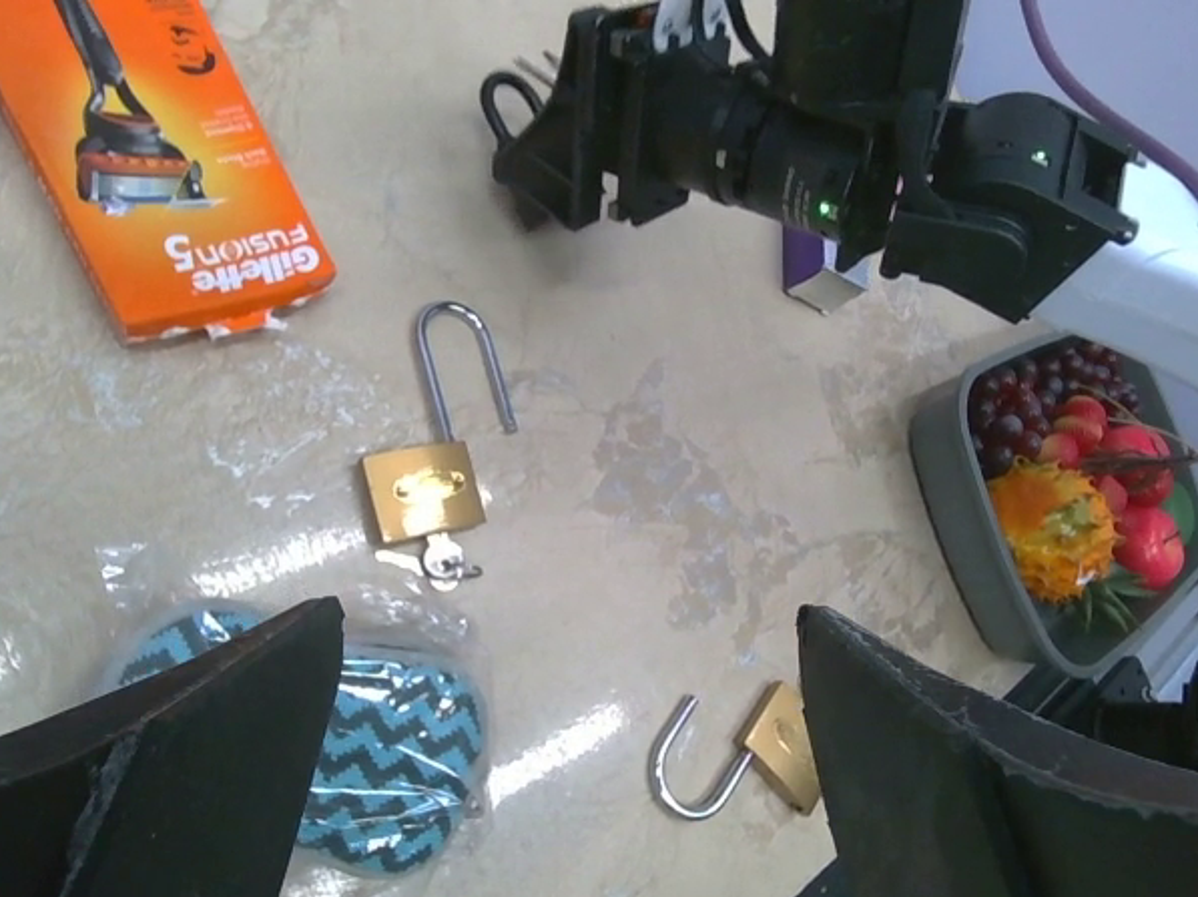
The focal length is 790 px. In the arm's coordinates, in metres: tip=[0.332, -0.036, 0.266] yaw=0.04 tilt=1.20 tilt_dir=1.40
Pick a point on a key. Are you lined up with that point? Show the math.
Key: pixel (442, 560)
Where the gripper would land, going straight down: (318, 685)
Error right in the picture ≈ 0.053 m
Error up in the picture ≈ 0.063 m
Picture right, in the arm's axes = (cos(yaw), sin(yaw)) = (cos(0.04), sin(0.04)) = (0.999, 0.040)
Picture up, in the arm's axes = (-sin(yaw), cos(yaw)) = (-0.040, 0.999)
Move = error right × picture right + error up × picture up = 0.053 × (0.999, 0.040) + 0.063 × (-0.040, 0.999) = (0.050, 0.065) m
New position = tip + move = (0.332, -0.036) + (0.050, 0.065) = (0.382, 0.029) m
Distance to move = √(0.050² + 0.065²) = 0.082 m
Lined up (within 0.02 m)? 0.082 ≥ 0.02, so no
